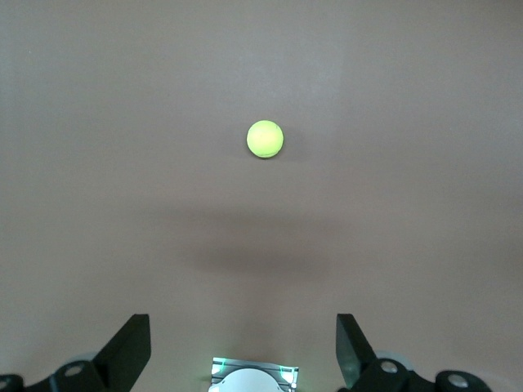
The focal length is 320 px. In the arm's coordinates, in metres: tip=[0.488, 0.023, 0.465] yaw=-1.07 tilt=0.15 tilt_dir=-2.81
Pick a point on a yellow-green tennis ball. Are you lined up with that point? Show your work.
Yellow-green tennis ball: pixel (264, 135)
Spot straight below the gripper: (264, 174)
Offset right in the picture: about 0.002 m
Offset up in the picture: about 0.078 m
Picture right, in the arm's axes = (cos(yaw), sin(yaw)) = (cos(-1.07), sin(-1.07)) = (0.480, -0.877)
Picture up, in the arm's axes = (-sin(yaw), cos(yaw)) = (0.877, 0.480)
Move = offset right * picture right + offset up * picture up = 0.002 * (0.480, -0.877) + 0.078 * (0.877, 0.480) = (0.069, 0.036) m
Target = tip + move = (0.488, 0.023) + (0.069, 0.036) = (0.557, 0.059) m
Distance to move = sqrt(0.069^2 + 0.036^2) = 0.078 m
Lined up (within 0.02 m)? 0.078 >= 0.02, so no
